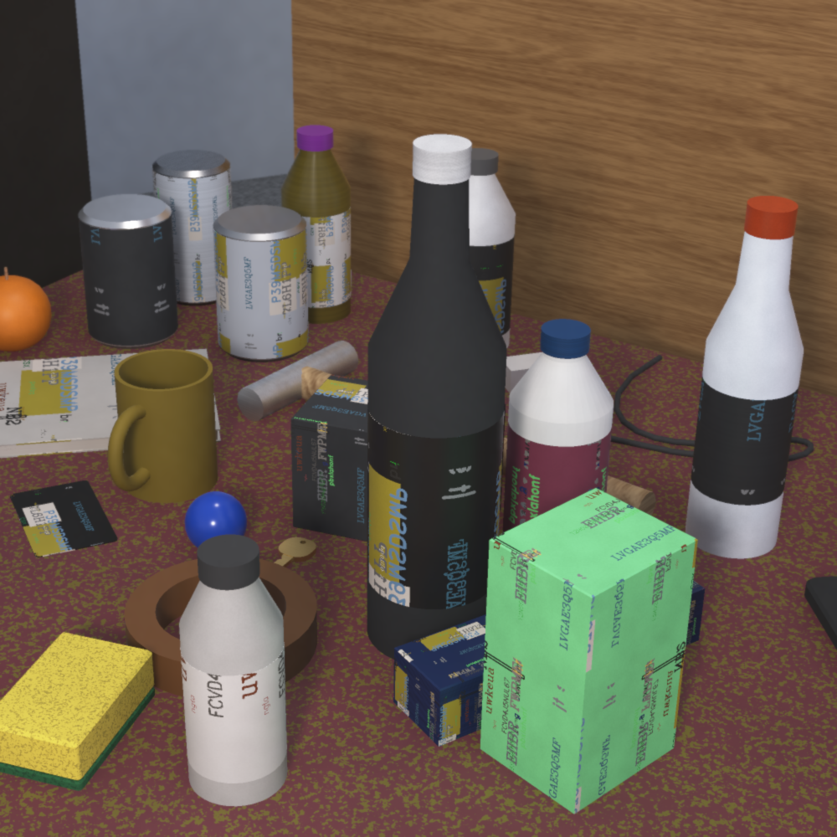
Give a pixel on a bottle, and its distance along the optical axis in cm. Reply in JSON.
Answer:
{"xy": [557, 427], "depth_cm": 94.9}

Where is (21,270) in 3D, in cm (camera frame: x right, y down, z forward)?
(-39.1, -14.5, 154.9)

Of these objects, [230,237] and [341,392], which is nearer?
[341,392]

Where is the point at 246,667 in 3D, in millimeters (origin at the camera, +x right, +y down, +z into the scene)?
(-84, 121, 766)

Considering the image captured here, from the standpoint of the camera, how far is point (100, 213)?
1.254 meters

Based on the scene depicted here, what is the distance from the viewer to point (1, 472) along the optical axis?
3.624 ft

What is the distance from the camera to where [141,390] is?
1.033m

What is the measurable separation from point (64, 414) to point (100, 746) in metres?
0.392

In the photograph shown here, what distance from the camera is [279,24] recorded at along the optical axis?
4.376m

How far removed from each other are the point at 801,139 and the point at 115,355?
0.623 metres

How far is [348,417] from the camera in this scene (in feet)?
3.313

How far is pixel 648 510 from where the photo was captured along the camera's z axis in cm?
105.1

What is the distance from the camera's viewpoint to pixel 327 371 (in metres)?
1.218

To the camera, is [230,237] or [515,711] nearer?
[515,711]

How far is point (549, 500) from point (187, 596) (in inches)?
9.00

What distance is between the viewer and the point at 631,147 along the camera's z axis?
1476 mm

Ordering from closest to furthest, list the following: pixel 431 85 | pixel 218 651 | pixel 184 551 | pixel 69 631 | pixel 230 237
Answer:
pixel 218 651
pixel 69 631
pixel 184 551
pixel 230 237
pixel 431 85

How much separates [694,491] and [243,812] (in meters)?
0.381
